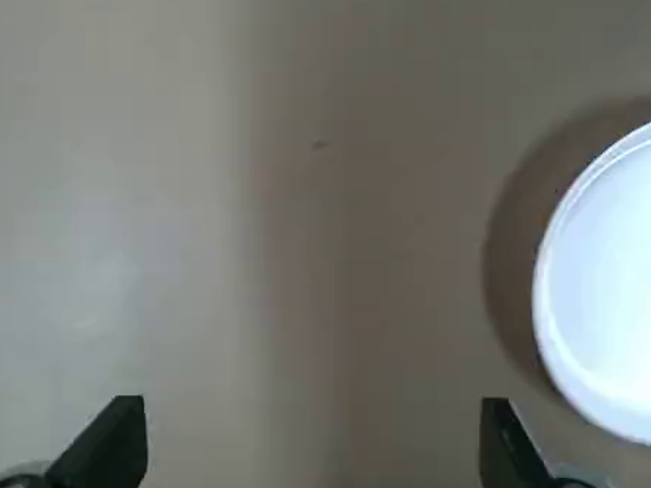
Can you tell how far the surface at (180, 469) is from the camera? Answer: 32.3 centimeters
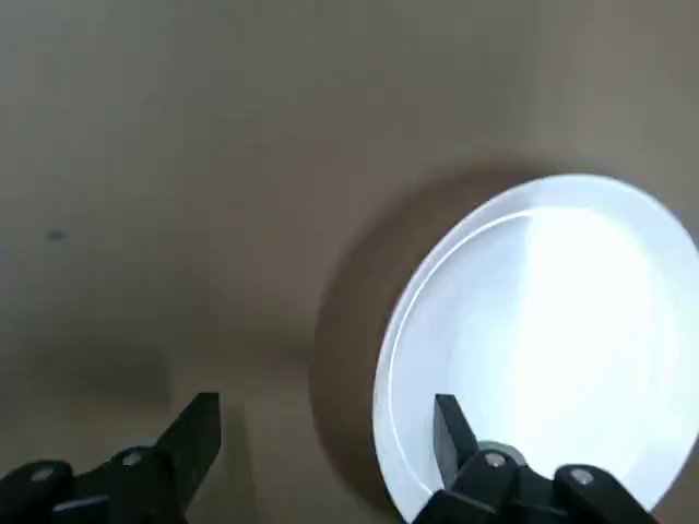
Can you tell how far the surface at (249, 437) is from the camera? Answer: 17.5 centimeters
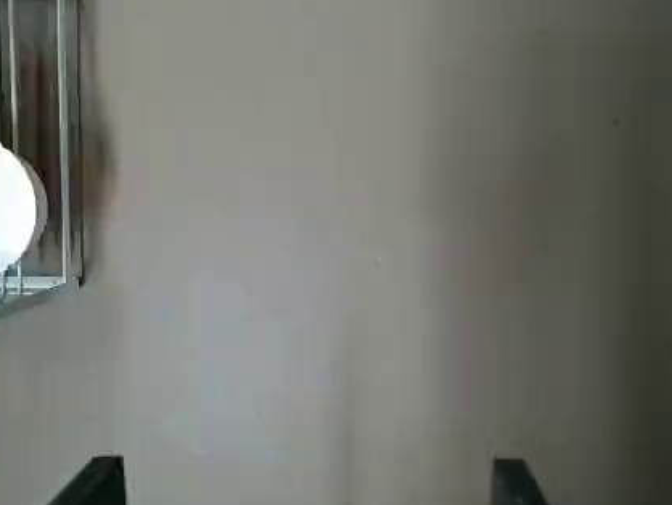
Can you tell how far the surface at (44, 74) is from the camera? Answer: 60.5 centimeters
